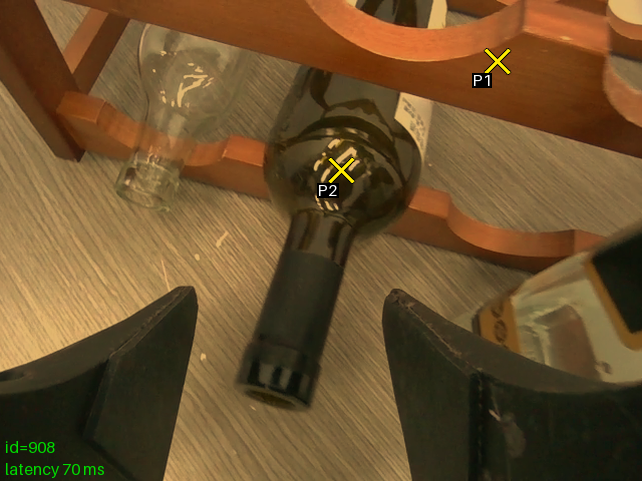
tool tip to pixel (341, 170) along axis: 57 millimetres
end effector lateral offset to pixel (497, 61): 66 millimetres right
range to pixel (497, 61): 135 millimetres
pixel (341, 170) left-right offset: 23 millimetres right
